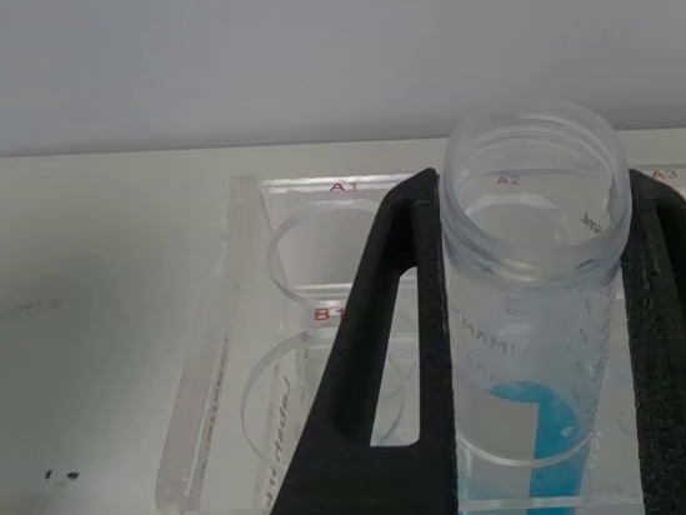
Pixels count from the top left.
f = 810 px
Compared with the point at (113,453), is the point at (385,115) farther from the camera? Format: JSON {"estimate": true}
Compute the depth of the point at (534,3) in camera coordinates. Use centimeters. Roughly is fine. Format: JSON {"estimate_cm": 27}
Let me check the distance from the point at (581,90) to the point at (119,503). Use centimeters. Roughly is fine. Format: JSON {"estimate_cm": 21}
What's the straight distance from the point at (355,140) over to the point at (534,3) (centimeters)? Roughly is fine. Format: JSON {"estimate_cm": 9}
What distance separates the point at (125,39) from the camera (centimeters)? Roughly is fine. Format: JSON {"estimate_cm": 30}
Is the point at (119,503) less than 36 centimetres out from the lens? Format: JSON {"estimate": true}
From this vantage point, how far off is the point at (355,140) (centimeters)? Roughly is fine. Format: JSON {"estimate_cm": 33}
